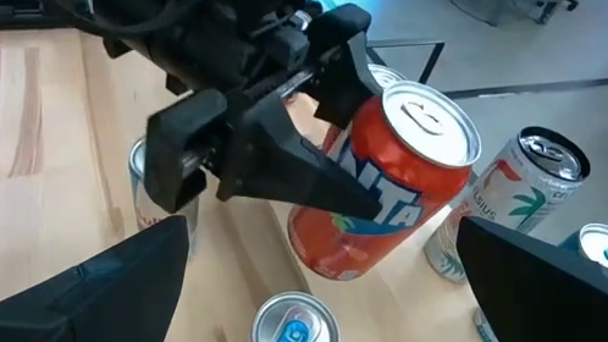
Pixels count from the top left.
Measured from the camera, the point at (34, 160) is 418 mm away.
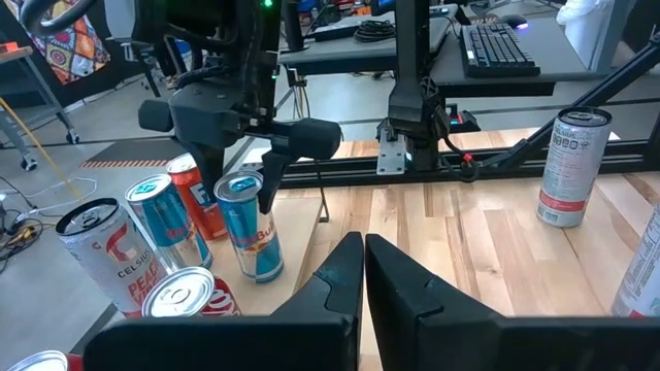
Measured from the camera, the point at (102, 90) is 5009 mm away.
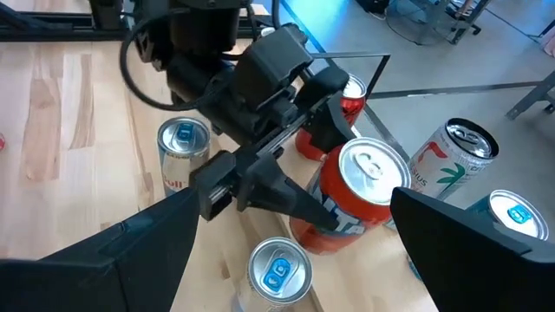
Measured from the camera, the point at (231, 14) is 213 mm away.
